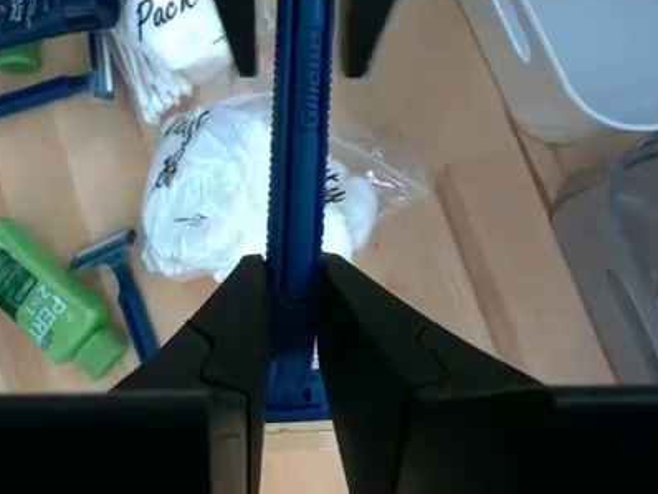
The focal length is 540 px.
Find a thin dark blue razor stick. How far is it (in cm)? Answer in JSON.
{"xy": [303, 98], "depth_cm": 9.8}
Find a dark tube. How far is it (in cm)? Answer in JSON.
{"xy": [22, 12], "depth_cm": 27.1}
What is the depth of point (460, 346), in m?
0.070
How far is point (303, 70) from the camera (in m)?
0.098
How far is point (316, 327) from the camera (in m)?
0.104
